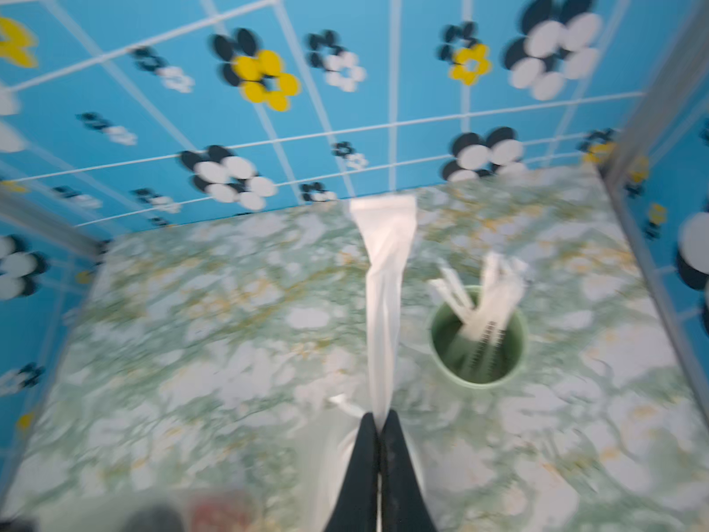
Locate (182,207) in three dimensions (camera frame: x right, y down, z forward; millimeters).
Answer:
(-379, -121, 672)

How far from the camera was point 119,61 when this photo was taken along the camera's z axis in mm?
416

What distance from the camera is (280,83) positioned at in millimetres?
439

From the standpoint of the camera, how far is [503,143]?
0.525 metres

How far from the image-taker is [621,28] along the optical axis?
369mm

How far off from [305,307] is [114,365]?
0.393 m

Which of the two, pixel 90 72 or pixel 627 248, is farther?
pixel 627 248

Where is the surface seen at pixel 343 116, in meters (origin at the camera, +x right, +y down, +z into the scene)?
(-0.017, -0.228, 0.482)

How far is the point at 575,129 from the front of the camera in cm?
49.7

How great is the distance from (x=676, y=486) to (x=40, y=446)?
0.976 metres

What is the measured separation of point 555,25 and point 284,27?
34.8 centimetres

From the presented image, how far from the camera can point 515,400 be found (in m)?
0.420

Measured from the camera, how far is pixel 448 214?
0.569 meters

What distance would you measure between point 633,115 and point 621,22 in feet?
0.540

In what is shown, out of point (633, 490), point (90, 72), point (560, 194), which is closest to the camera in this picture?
point (633, 490)

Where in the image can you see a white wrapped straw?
(385, 285)

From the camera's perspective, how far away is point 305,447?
18.14 inches
